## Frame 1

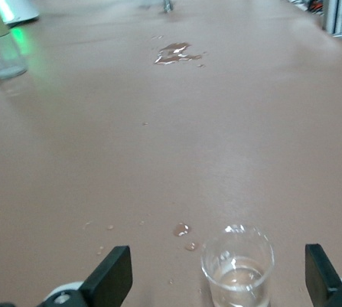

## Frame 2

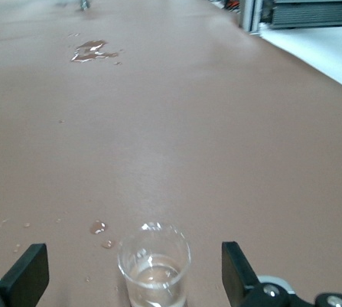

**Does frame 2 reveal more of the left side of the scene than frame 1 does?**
no

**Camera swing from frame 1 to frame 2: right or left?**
right

